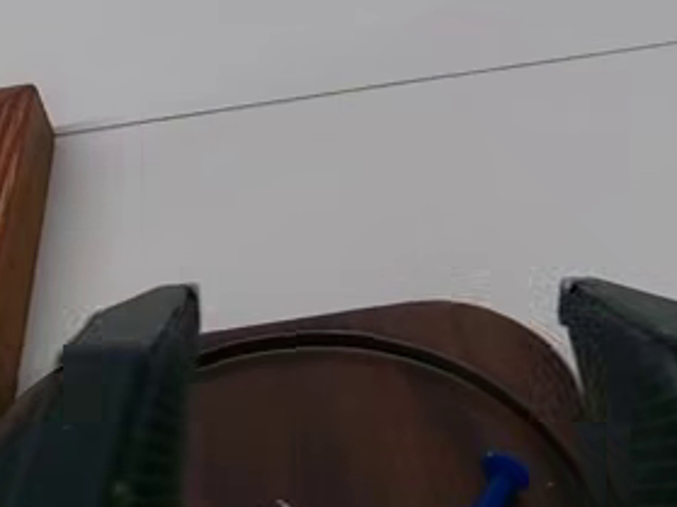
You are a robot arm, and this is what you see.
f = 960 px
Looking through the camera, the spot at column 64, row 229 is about 0.201 m away.
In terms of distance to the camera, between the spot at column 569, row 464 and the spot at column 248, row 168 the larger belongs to the spot at column 248, row 168.
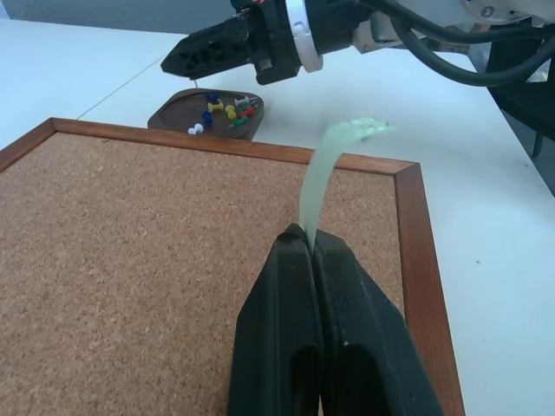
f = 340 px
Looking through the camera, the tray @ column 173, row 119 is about 0.287 m away.
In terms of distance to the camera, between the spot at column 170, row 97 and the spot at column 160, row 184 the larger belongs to the spot at column 170, row 97.
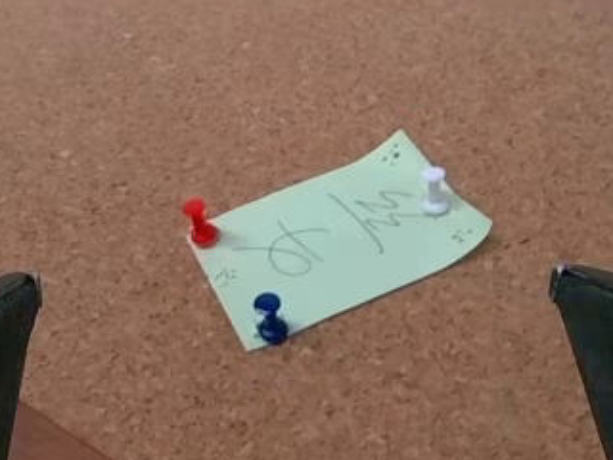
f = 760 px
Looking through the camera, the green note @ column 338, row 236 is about 0.216 m away.
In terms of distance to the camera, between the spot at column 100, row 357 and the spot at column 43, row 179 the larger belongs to the spot at column 43, row 179.
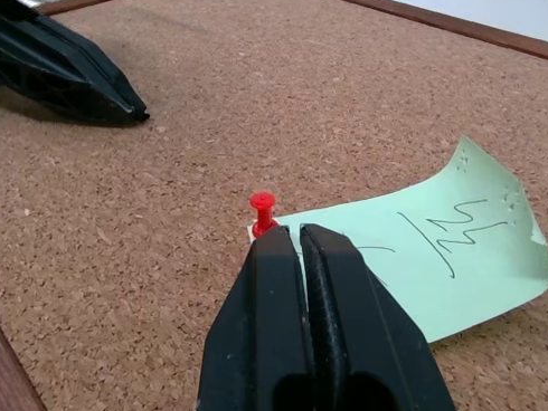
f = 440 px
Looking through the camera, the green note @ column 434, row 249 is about 0.121 m away.
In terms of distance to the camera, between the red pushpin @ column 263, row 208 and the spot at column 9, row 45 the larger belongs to the spot at column 9, row 45.
